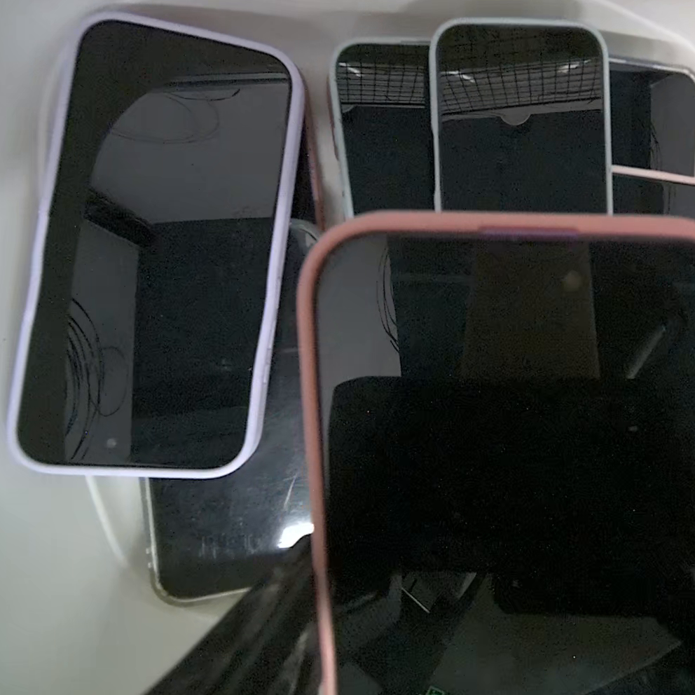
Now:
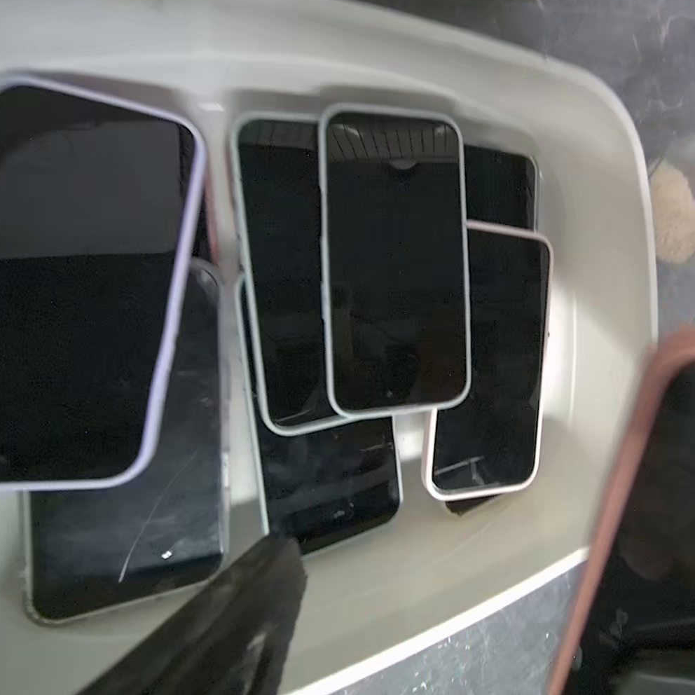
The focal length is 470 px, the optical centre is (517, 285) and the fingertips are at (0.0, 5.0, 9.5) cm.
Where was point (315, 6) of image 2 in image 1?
out of view
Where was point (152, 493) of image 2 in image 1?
[265, 481]
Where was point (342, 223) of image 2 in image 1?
[455, 182]
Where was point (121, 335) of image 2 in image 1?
[221, 311]
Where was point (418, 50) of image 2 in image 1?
out of view
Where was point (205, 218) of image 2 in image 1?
[307, 170]
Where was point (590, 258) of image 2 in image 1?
out of view
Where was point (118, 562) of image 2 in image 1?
[237, 545]
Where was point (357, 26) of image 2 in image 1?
out of view
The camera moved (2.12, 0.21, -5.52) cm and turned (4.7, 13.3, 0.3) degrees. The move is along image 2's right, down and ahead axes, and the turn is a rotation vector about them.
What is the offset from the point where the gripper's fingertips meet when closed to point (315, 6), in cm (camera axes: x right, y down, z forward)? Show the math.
Same point in image 1: out of view, so can't triangulate
Depth: about 19.4 cm
Right of the camera: about -8.3 cm
Down from the camera: about -10.8 cm
From the fingertips = (right, down, depth) - fingertips = (-8.3, -10.8, 19.4) - (0.0, 5.0, 9.5) = (-8.3, -15.8, 9.9) cm
Would the fingertips close on that exact spot? no
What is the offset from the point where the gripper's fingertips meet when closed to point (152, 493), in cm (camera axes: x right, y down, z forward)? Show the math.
Same point in image 1: (265, 481)
Lens distortion: small
Corrected for the turn = (265, 481) rotated by (-4.7, -13.3, -0.3) degrees = (86, 571)
Disparity in y = 571 - 493 = 78 px
Pixels from centre = 571 - 285 = 286 px
Depth = (focal length * move down - pixels from centre * move ahead) / disparity = (470 * 0.21 - 286 * (-5.52)) / 78 = (98.7 - (-1578.72)) / 78 = 1677.42 / 78 = 21.5 cm
Right of the camera: about -16.7 cm
Down from the camera: about 8.9 cm
From the fingertips = (right, down, depth) - fingertips = (-16.7, 8.9, 21.5) - (0.0, 5.0, 9.5) = (-16.7, 3.9, 12.0) cm
Would the fingertips close on that exact spot? no
